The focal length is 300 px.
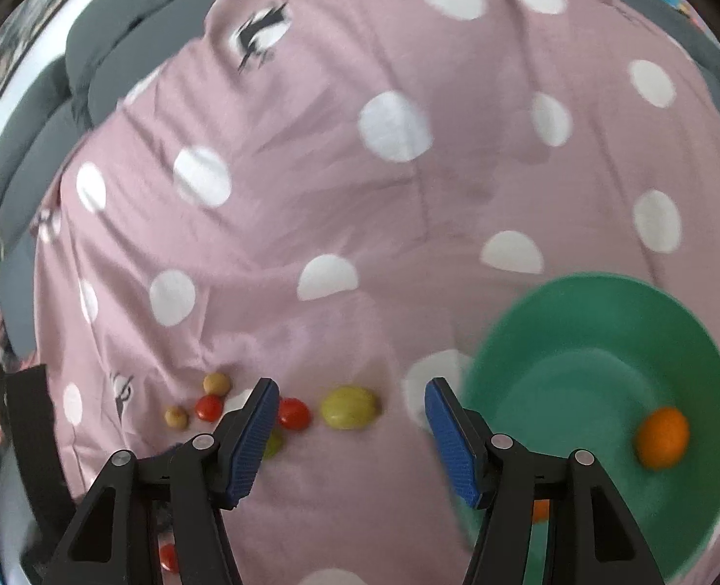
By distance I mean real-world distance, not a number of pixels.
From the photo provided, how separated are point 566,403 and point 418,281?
182 millimetres

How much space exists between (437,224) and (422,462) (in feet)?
0.762

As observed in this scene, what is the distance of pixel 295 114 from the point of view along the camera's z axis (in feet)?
0.769

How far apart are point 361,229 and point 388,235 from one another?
3.0 cm

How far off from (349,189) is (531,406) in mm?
248

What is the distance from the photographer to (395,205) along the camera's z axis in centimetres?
29.5

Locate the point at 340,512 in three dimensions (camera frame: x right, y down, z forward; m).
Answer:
(-0.013, 0.155, 0.170)

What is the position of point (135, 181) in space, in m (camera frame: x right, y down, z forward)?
(-0.257, -0.132, 0.257)

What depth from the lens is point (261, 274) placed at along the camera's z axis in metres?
0.335

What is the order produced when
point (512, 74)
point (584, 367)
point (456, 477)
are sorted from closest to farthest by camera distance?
point (456, 477) < point (584, 367) < point (512, 74)

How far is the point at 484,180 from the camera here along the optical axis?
0.291 m

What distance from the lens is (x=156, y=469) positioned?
5.8 centimetres

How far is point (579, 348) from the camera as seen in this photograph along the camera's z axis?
187 mm

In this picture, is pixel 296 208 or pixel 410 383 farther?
pixel 296 208

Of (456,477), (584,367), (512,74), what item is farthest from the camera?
(512,74)

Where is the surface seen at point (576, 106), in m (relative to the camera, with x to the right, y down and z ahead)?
(0.257, -0.224, 0.236)

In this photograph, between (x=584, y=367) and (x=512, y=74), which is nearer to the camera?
(x=584, y=367)

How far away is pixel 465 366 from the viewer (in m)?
0.206

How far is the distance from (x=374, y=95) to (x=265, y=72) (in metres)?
0.106

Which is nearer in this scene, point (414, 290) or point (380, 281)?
point (414, 290)

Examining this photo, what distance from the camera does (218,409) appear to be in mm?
254

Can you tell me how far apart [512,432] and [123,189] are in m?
0.456

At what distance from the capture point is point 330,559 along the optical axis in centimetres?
14.4
